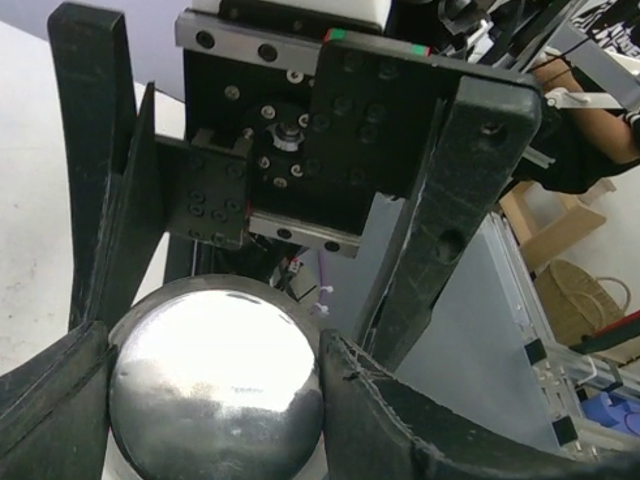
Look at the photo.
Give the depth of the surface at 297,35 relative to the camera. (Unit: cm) 17.3 cm.
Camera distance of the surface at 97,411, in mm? 117 mm.
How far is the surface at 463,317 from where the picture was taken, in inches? 32.3 in.
